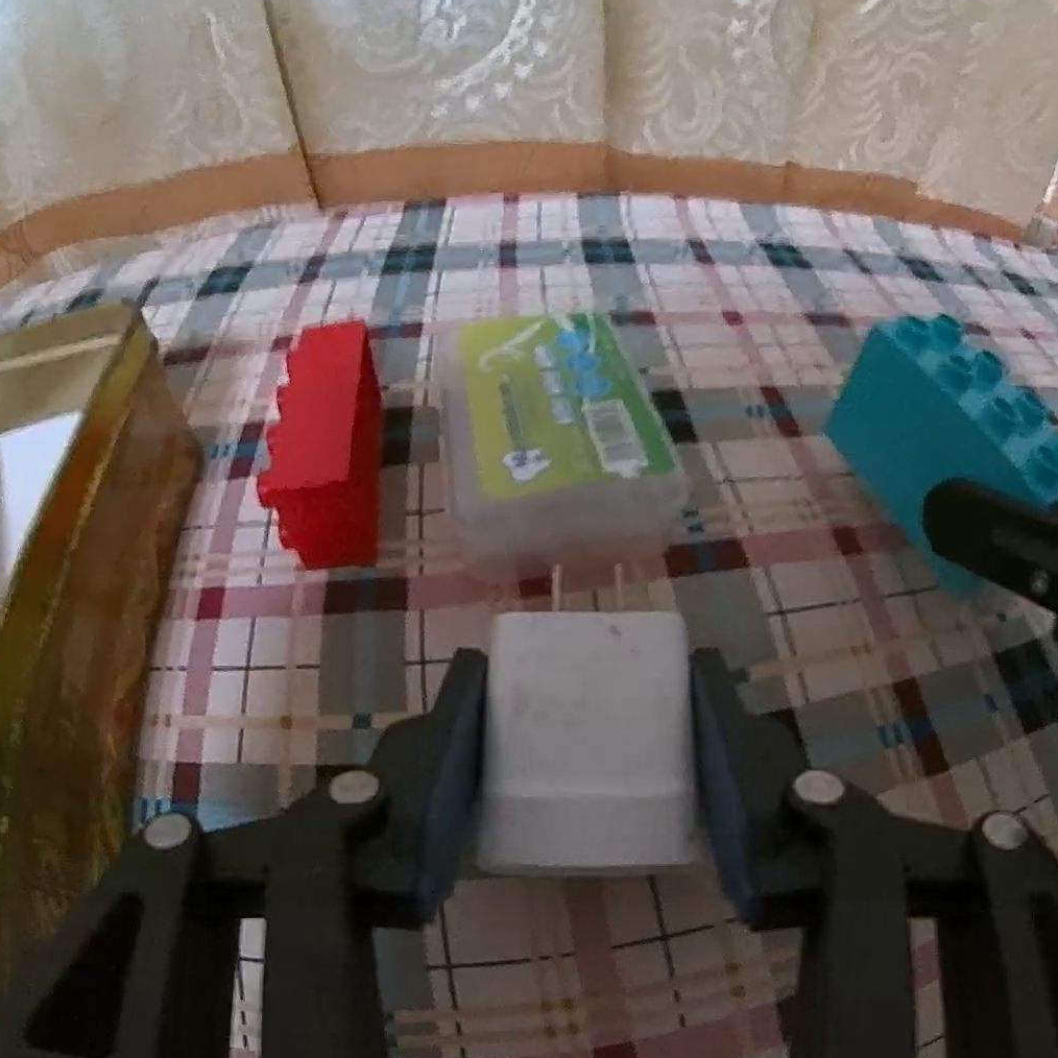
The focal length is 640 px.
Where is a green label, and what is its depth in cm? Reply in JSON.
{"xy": [561, 412], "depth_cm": 14.9}
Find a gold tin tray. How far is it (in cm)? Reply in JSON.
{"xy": [80, 549], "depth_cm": 10.0}
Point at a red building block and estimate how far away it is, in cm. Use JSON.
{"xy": [318, 483], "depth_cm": 12.6}
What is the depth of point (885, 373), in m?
0.143
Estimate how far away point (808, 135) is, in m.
0.280
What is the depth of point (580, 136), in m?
0.271
